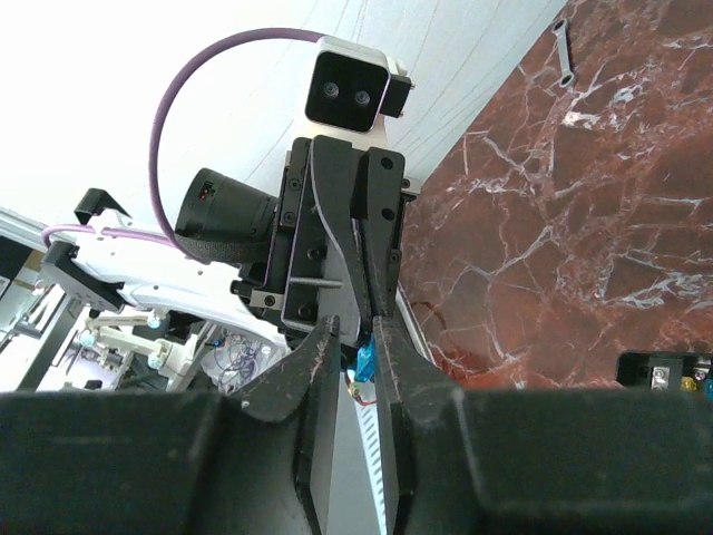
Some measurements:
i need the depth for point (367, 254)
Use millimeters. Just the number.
188
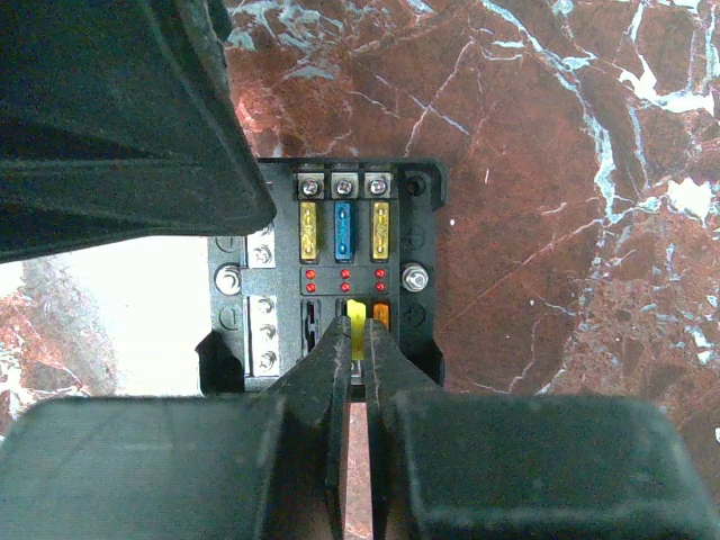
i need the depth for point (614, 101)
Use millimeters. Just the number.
180
